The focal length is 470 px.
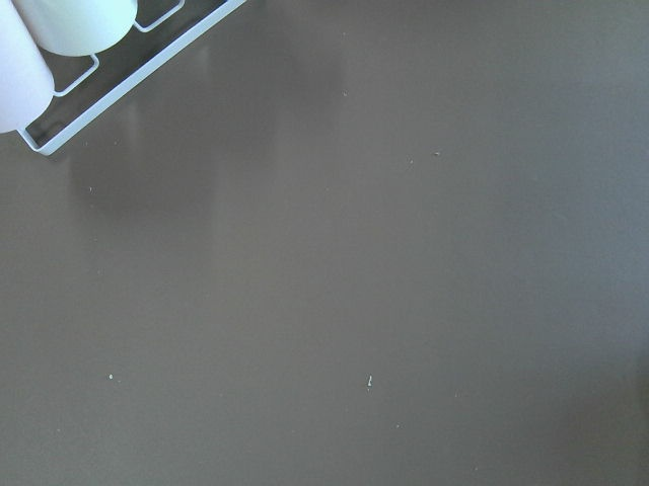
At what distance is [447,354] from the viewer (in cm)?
37.4

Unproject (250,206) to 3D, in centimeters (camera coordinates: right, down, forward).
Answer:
(-6.0, -3.2, 38.1)

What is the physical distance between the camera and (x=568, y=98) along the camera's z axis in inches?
15.29

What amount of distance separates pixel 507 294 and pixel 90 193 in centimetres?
34.5

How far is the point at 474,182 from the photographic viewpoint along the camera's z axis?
0.383m

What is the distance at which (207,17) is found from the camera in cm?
39.0

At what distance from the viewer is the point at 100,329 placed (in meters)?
0.374

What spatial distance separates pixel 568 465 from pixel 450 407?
4.02 inches

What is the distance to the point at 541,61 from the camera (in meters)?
0.391

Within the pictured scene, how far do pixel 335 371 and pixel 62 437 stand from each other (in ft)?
0.721

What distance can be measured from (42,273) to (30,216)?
0.157ft

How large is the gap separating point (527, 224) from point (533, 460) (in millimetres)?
186

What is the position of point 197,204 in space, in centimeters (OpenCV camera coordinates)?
(-10.3, -3.4, 38.1)

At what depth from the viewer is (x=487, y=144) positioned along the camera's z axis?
0.386m

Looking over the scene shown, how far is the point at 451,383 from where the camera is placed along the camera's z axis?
37.2 centimetres

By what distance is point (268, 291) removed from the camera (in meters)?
0.376

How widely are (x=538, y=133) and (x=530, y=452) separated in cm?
25.5

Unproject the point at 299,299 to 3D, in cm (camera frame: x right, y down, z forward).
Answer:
(-2.0, 4.3, 37.6)
